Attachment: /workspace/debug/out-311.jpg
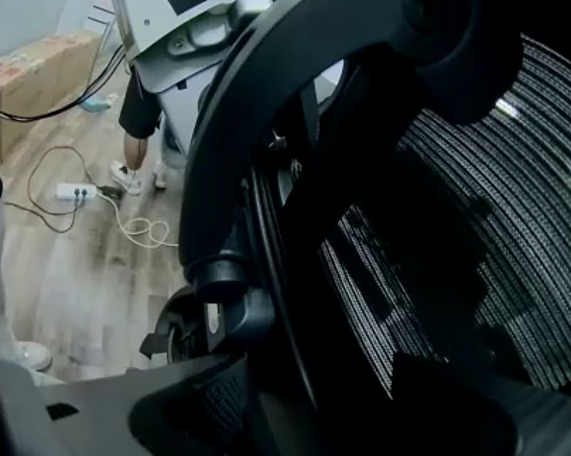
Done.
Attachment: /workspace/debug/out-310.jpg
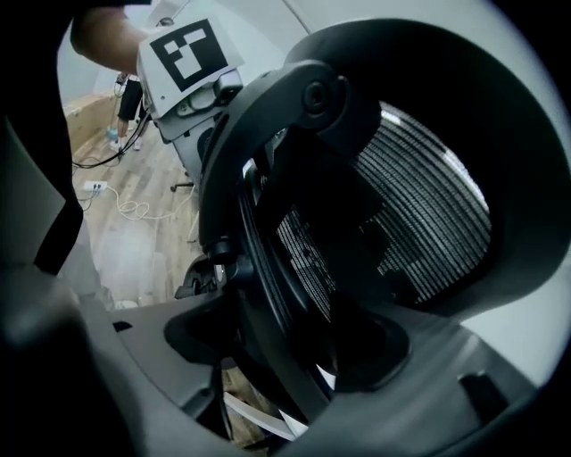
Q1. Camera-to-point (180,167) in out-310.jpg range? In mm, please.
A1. about 1440 millimeters

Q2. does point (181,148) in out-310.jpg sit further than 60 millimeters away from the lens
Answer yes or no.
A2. yes

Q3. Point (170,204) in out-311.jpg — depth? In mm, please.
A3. about 1427 millimeters

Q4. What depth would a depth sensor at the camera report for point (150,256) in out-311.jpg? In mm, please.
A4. about 1102 millimeters

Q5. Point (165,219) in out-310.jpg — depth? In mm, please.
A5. about 954 millimeters

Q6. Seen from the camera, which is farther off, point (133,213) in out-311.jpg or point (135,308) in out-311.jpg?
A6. point (133,213) in out-311.jpg

